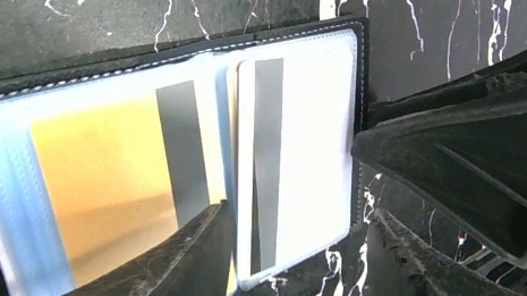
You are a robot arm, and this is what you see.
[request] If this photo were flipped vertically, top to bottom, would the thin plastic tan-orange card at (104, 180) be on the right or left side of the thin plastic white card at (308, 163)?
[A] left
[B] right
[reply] A
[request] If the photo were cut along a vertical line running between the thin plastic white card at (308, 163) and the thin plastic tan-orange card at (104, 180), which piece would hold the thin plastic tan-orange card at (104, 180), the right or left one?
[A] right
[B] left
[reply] B
